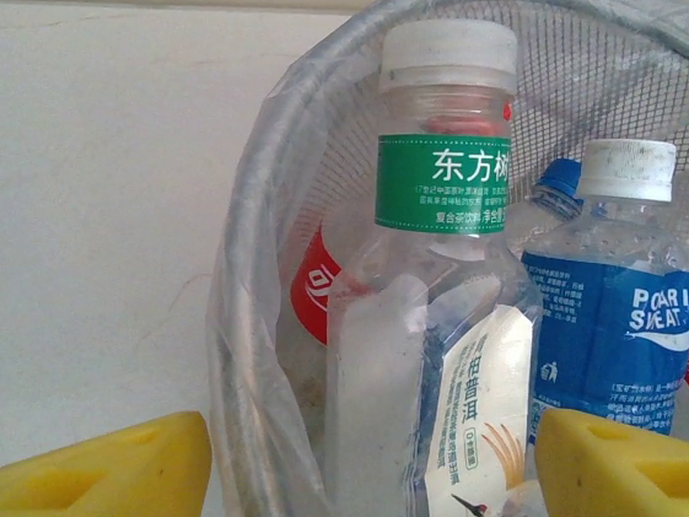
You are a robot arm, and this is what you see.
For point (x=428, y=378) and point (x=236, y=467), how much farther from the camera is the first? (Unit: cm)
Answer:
4.6cm
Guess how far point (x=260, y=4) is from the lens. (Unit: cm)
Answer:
54.8cm
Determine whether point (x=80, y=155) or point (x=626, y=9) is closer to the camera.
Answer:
Point (x=626, y=9)
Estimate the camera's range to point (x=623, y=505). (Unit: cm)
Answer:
6.2cm
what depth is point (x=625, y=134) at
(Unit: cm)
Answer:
22.6cm
